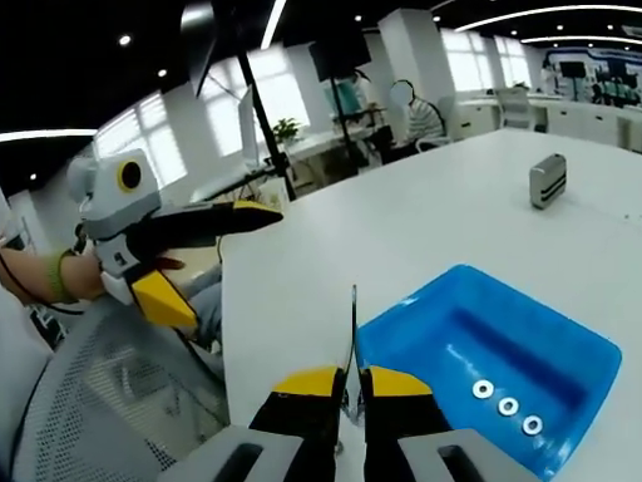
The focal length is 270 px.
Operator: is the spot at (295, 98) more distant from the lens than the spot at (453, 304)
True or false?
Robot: true
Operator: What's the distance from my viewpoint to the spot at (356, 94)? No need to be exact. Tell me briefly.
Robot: About 1.7 m from the camera.
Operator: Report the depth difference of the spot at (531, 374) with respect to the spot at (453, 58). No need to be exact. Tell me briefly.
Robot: Just about -3.6 m.
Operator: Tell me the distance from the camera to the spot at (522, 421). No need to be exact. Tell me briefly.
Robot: 0.1 m or so.
